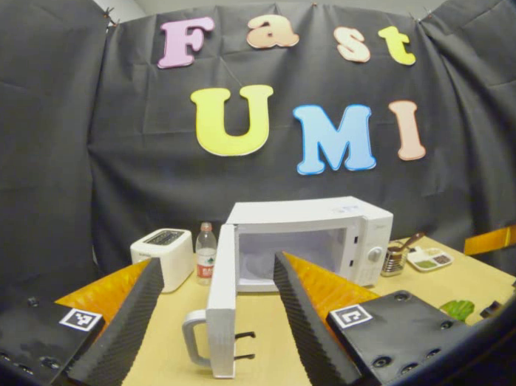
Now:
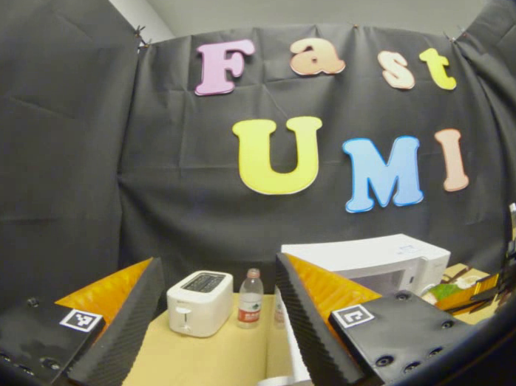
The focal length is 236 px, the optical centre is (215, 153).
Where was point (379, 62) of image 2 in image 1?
[335, 37]
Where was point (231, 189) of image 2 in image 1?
[189, 152]
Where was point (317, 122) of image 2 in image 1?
[269, 89]
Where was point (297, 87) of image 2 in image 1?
[252, 59]
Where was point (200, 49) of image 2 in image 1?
[164, 27]
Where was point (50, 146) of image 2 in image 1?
[27, 121]
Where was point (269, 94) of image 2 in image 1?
[226, 65]
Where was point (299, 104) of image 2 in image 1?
[253, 74]
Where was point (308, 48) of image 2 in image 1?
[265, 24]
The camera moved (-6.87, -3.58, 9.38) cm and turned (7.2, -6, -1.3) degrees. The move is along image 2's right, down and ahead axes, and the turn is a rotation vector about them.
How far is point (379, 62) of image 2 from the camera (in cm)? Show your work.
In image 1: (335, 37)
Lens distortion: too large to triangulate
Estimated depth ≈ 87.6 cm
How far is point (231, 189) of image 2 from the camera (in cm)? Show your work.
In image 1: (189, 152)
Lens distortion: too large to triangulate
Estimated depth ≈ 86.7 cm
